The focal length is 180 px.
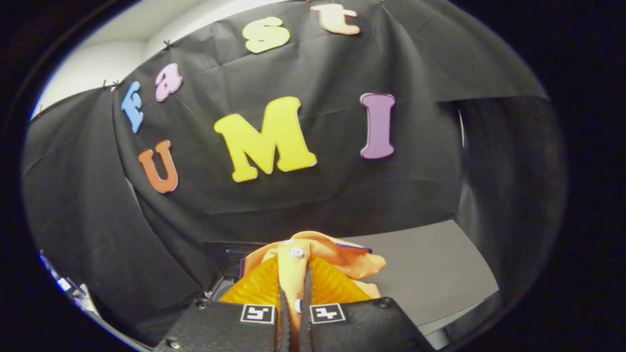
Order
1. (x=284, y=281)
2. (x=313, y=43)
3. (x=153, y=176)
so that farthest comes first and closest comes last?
1. (x=153, y=176)
2. (x=313, y=43)
3. (x=284, y=281)

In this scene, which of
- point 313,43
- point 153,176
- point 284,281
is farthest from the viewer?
point 153,176

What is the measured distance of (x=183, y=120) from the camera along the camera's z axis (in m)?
0.673

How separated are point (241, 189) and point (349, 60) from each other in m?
0.756

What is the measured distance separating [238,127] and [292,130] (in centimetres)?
21.9

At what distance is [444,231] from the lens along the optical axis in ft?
1.236

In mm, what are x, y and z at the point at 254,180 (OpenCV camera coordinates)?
(-246, 19, 745)

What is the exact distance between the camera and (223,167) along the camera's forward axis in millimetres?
734

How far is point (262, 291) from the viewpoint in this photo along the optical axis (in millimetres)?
84

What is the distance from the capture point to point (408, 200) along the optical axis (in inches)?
28.66

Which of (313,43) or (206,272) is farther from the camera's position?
(206,272)

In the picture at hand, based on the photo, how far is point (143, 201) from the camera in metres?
0.835

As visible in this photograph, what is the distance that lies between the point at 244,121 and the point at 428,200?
870mm

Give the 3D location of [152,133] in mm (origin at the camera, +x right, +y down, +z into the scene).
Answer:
(-883, -285, 704)

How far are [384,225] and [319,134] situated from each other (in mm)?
549

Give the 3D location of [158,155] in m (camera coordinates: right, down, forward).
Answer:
(-0.848, -0.138, 0.751)

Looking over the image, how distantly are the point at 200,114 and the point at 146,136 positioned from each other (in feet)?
1.532

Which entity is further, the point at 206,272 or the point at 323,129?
the point at 206,272

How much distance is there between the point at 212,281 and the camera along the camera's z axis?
3.159ft

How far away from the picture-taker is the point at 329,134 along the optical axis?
2.182 ft

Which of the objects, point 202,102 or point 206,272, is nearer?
point 202,102

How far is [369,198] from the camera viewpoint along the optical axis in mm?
753

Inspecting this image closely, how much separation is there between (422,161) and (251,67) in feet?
2.650
